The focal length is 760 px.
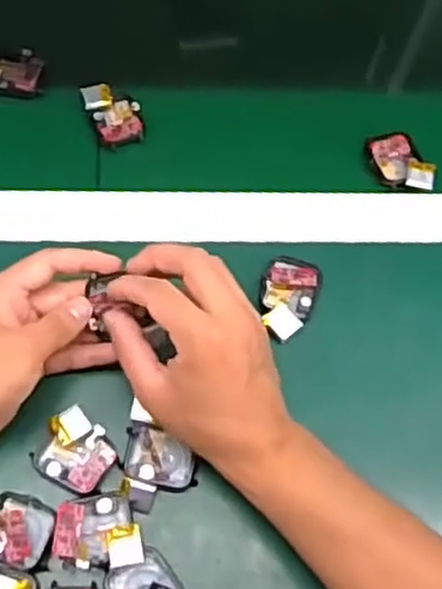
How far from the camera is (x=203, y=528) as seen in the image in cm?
46.4

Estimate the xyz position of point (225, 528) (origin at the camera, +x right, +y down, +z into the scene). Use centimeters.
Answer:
(0.2, 14.2, 46.6)

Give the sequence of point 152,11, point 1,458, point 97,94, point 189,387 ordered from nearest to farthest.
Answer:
point 189,387, point 1,458, point 97,94, point 152,11

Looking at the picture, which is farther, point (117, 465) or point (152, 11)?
point (152, 11)

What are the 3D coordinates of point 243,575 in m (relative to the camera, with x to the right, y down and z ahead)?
(0.013, 0.165, 0.454)

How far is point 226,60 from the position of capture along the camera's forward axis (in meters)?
1.19

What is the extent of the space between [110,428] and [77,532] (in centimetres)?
6.5

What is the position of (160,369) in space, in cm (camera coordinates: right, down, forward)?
(-3.4, 4.3, 43.2)

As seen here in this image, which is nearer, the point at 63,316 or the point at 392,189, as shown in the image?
the point at 63,316

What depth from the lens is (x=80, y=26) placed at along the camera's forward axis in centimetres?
123.8

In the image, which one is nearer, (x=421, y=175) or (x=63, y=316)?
(x=63, y=316)

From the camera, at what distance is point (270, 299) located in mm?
515

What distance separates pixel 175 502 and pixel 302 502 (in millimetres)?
90

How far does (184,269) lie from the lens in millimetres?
430

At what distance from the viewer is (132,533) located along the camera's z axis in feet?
1.44

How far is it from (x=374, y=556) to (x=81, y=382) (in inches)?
7.92

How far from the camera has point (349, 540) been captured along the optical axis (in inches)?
16.06

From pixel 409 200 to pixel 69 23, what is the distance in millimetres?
871

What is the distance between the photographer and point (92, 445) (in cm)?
45.9

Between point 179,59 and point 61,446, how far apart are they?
2.855 ft

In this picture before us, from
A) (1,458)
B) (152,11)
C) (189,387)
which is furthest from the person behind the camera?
(152,11)

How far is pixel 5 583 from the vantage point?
0.43 m

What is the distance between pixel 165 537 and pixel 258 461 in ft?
0.27
